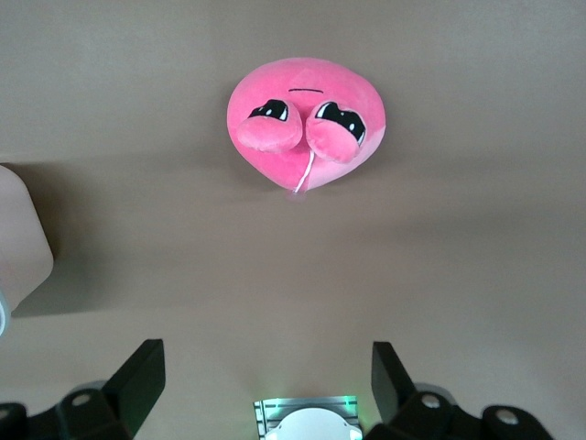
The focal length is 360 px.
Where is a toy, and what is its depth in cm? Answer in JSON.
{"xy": [306, 118], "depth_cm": 33.8}
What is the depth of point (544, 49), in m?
0.452
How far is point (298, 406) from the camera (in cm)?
66.4
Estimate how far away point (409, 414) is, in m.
0.100
